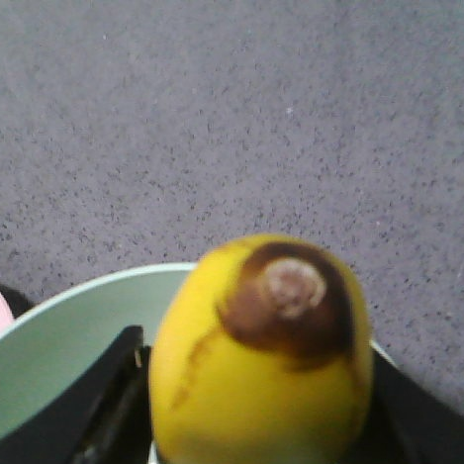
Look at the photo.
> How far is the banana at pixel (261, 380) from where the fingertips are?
Roughly 2.0 inches.
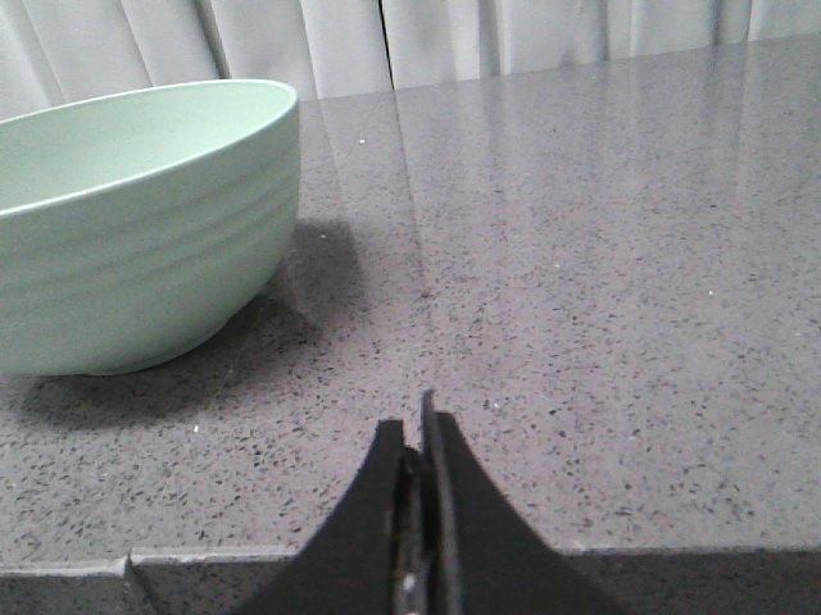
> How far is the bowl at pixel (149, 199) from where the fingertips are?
Roughly 5.6 inches.
